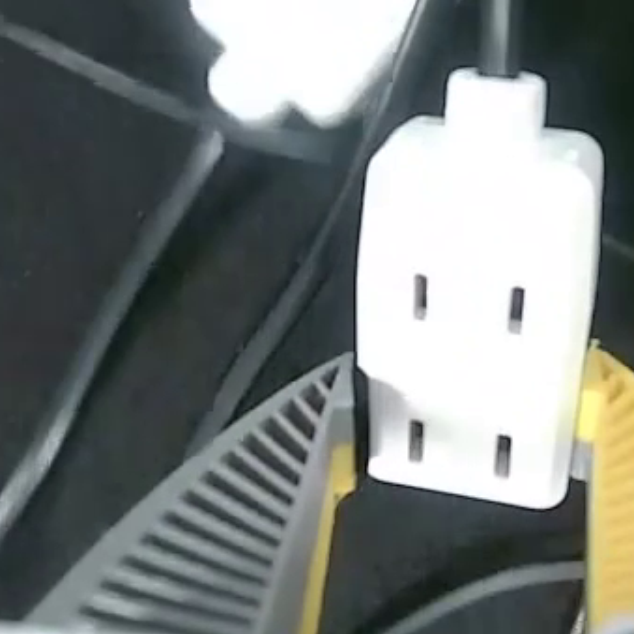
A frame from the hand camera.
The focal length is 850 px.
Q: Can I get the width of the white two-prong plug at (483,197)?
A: Around 3.0 cm across.
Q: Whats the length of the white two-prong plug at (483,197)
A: It's about 5.7 cm long.
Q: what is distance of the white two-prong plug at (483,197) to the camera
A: I'd say 10.3 cm.
